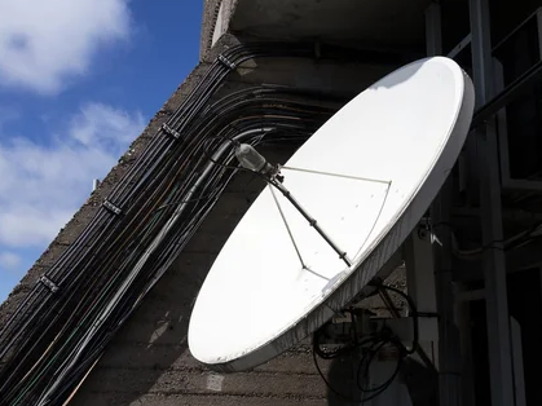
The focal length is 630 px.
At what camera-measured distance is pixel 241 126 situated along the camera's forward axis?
3.63 meters

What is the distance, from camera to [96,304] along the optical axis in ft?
10.6

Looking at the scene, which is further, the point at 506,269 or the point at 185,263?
the point at 185,263

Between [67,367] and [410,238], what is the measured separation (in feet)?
5.99

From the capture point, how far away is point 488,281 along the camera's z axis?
2.50 meters

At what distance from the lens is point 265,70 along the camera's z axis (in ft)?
12.5

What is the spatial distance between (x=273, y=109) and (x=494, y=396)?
200cm

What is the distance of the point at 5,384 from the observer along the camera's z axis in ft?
9.92

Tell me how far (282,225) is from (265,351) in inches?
37.9

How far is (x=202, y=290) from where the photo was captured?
2.75 metres

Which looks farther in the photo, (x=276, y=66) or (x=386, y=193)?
(x=276, y=66)

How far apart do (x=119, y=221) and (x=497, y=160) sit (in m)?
1.91

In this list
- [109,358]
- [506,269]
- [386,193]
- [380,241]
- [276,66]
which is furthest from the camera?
[276,66]

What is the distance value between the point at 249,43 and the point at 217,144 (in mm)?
670

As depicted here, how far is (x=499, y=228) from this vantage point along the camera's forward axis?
2540 mm

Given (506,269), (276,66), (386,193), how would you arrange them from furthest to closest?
(276,66) > (506,269) > (386,193)

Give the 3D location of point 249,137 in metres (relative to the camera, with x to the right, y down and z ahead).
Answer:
(-0.13, -0.37, 3.61)

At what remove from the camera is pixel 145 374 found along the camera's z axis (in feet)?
10.6

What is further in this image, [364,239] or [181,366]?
[181,366]

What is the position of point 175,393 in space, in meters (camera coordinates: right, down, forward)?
(-0.50, 1.00, 3.26)

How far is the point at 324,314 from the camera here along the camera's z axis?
1.68m

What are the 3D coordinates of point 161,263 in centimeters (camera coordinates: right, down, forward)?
(-59, 32, 336)

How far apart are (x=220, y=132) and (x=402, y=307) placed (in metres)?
1.41
